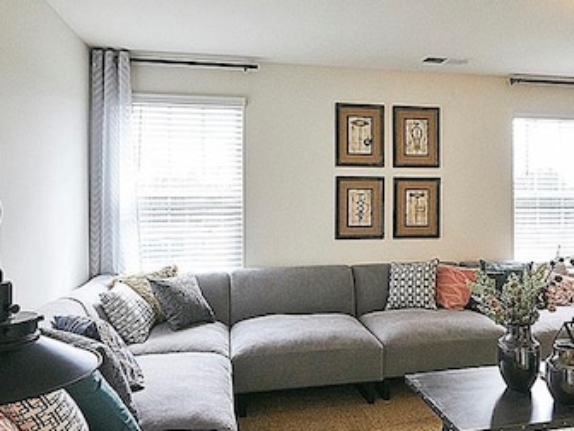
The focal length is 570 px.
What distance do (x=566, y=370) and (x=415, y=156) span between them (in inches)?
114

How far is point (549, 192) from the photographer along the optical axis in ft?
16.6

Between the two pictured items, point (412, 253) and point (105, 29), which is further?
point (412, 253)

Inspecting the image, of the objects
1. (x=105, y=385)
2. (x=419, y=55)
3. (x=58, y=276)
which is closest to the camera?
(x=105, y=385)

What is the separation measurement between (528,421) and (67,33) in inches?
134

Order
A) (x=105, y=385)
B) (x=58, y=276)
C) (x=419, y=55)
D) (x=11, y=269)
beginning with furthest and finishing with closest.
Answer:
(x=419, y=55), (x=58, y=276), (x=11, y=269), (x=105, y=385)

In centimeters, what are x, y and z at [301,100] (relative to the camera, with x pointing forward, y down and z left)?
(467, -92, -13)

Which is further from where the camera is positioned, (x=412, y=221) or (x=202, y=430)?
(x=412, y=221)

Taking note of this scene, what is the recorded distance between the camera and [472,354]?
366cm

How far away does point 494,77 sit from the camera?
16.2ft

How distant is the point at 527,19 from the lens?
3458mm

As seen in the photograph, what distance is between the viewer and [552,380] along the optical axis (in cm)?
219

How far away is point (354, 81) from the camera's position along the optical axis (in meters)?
4.74

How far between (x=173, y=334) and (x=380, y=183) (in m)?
2.14

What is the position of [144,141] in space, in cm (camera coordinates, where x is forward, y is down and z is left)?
(447, -56, 107)

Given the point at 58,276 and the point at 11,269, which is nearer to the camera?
the point at 11,269

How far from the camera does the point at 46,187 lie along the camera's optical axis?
3.30 meters

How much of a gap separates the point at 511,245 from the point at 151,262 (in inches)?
121

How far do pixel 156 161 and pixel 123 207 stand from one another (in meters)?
0.43

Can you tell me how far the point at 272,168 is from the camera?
15.2ft

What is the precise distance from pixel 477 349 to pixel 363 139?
1955 millimetres

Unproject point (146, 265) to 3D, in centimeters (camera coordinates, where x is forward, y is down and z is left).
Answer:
(450, 40, 108)

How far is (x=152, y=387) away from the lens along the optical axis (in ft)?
8.30
